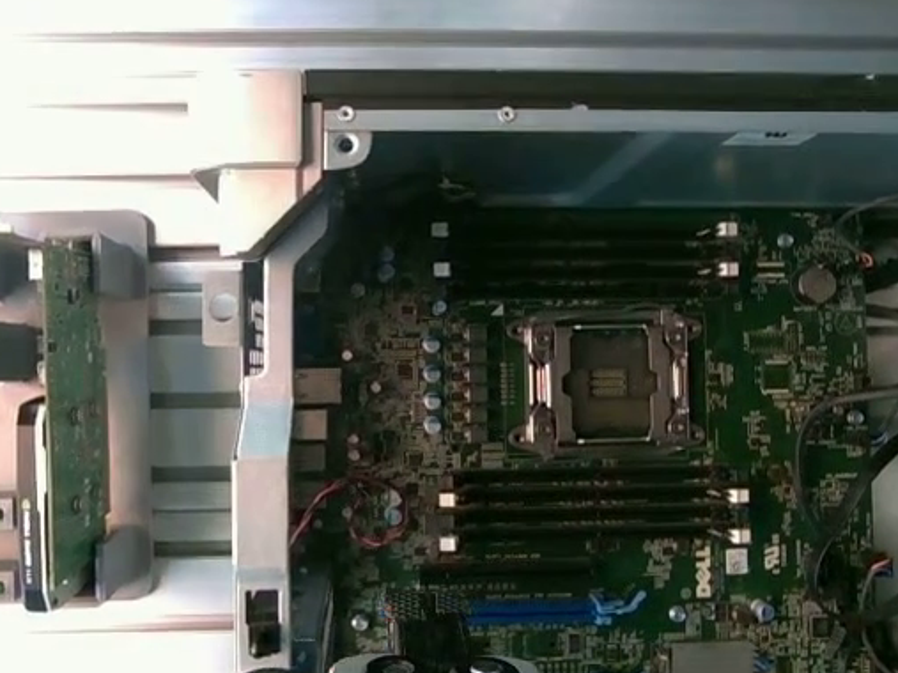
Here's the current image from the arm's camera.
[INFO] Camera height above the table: 379 mm
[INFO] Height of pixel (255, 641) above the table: 167 mm
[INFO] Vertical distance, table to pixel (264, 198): 165 mm
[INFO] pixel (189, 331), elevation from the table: 0 mm
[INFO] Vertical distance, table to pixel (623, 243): 21 mm
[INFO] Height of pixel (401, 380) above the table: 19 mm
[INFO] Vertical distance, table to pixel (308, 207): 153 mm
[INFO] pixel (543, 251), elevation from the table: 21 mm
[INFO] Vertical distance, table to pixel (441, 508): 24 mm
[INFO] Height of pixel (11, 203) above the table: 0 mm
